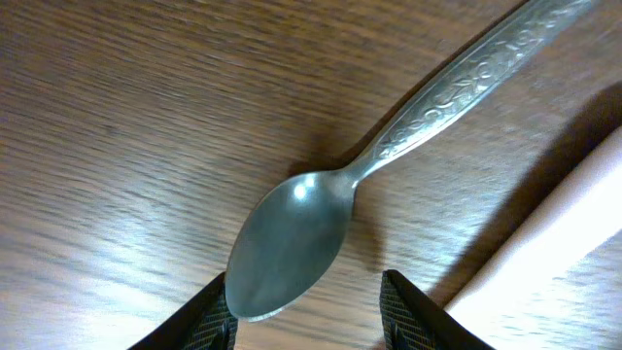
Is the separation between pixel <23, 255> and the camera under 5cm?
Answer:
No
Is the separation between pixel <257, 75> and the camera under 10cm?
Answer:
Yes
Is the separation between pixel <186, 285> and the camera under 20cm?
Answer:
Yes
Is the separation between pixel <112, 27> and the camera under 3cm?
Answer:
No
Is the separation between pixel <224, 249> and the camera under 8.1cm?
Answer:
No
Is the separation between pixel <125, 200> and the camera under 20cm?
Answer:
Yes
